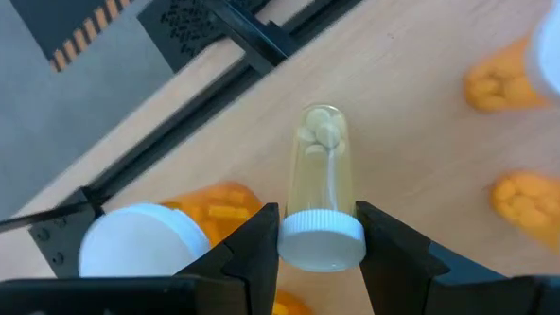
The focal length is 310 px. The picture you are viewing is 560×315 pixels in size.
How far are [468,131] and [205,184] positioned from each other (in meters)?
0.126

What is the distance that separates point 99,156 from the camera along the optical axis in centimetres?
22.9

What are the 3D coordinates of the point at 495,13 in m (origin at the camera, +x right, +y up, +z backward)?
(0.086, 0.057, -0.119)

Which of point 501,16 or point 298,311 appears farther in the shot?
point 298,311

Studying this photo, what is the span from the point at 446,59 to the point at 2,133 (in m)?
1.952

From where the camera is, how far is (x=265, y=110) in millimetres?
149

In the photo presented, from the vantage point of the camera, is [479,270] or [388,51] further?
[388,51]

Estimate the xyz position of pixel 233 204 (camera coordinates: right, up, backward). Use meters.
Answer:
(-0.022, -0.023, -0.146)

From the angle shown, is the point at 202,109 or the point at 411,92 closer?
the point at 411,92

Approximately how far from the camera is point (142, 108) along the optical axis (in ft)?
0.711

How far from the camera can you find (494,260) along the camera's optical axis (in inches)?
5.04

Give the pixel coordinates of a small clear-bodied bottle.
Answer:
(320, 170)

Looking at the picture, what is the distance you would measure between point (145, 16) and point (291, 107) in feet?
1.618

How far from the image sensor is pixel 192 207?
138 mm

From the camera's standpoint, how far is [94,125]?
1.330 meters

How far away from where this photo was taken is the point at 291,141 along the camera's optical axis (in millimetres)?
147

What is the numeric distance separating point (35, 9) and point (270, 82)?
1.680 meters

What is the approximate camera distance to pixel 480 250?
0.424 feet
